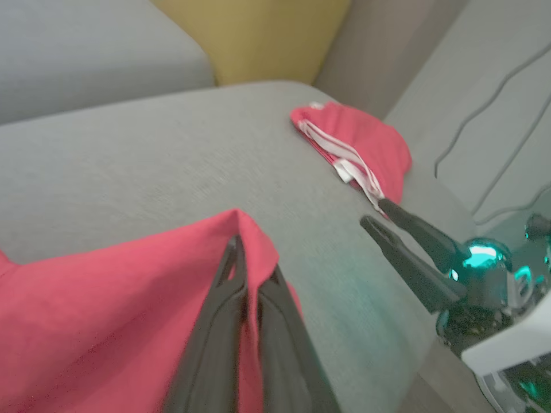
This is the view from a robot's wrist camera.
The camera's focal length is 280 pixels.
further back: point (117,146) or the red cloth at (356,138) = red cloth at (356,138)
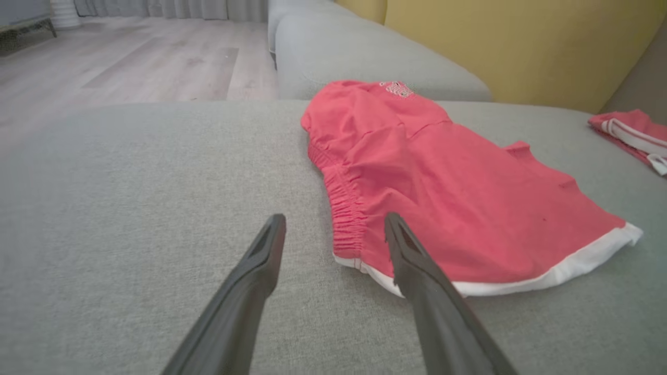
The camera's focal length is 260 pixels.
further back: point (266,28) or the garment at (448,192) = point (266,28)
